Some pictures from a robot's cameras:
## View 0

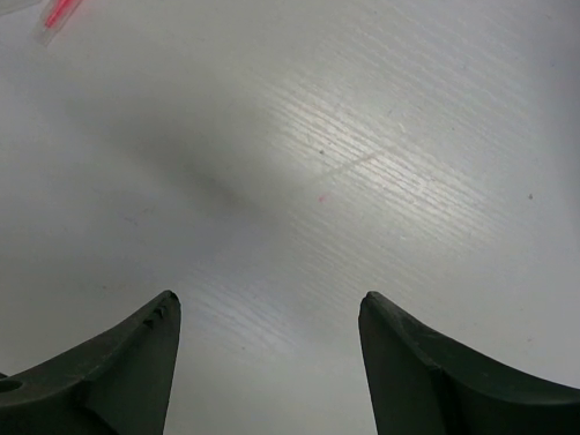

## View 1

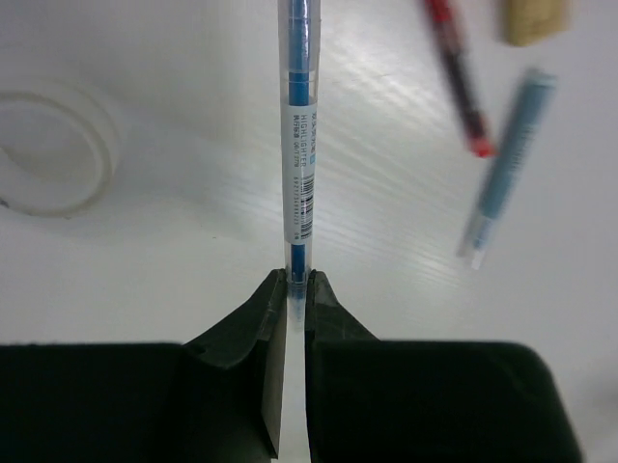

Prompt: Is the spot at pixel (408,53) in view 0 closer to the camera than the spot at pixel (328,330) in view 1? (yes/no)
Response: No

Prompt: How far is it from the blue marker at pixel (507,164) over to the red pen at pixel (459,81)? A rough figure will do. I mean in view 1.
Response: 6 cm

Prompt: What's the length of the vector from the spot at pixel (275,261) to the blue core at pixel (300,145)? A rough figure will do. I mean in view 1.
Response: 12 cm

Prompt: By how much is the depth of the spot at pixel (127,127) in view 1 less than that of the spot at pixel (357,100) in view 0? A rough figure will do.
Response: 8 cm

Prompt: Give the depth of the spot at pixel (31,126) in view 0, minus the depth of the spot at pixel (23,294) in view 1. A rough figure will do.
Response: 3 cm

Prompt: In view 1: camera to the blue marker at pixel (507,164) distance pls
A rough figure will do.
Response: 20 cm

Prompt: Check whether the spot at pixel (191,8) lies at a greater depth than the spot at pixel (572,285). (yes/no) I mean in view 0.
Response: No

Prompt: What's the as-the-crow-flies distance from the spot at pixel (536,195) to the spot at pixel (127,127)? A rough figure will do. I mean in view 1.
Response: 23 cm

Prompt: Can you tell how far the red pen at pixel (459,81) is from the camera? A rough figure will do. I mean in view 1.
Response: 17 cm

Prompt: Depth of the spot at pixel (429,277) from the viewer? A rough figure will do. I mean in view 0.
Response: 26 cm

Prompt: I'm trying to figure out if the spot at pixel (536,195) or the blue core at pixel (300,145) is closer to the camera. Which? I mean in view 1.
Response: The blue core at pixel (300,145)

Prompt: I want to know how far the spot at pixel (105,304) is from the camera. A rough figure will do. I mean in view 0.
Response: 24 cm

